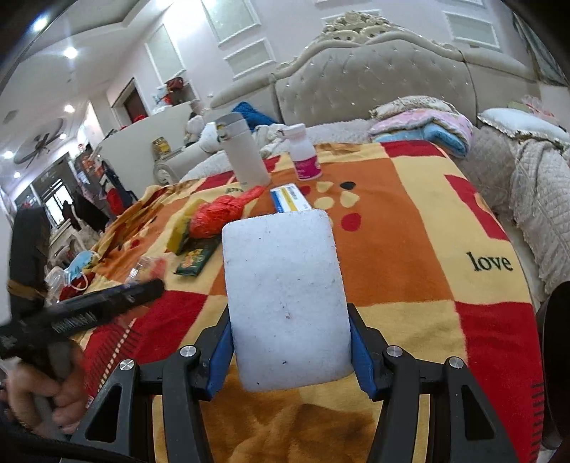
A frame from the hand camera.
the white foam block depth from viewpoint ... 9.9 centimeters
pixel (197,136) or pixel (171,186) farther away ... Pixel (197,136)
